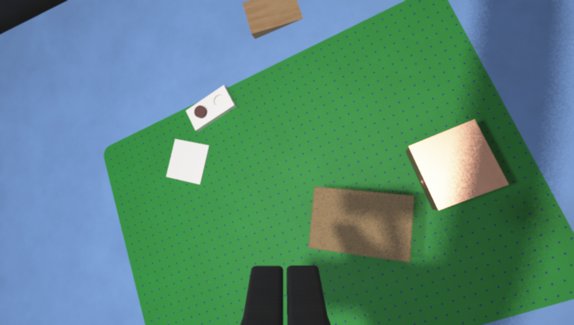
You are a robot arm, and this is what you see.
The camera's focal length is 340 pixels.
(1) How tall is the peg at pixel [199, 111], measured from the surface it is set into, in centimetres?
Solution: 0.6
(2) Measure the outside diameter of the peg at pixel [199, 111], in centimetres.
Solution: 1.7
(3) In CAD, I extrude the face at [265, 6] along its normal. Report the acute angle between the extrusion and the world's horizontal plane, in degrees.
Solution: 79
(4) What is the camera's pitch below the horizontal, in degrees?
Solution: 73
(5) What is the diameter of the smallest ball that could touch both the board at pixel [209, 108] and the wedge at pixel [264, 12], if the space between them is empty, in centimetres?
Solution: 8.0
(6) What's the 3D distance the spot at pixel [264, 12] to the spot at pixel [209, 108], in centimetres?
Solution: 15.5
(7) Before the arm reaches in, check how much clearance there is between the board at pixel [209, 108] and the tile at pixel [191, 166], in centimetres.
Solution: 1.7
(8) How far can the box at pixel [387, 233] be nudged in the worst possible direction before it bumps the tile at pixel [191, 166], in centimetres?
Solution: 16.9
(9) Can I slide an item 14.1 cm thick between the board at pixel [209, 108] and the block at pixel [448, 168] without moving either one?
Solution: Yes.
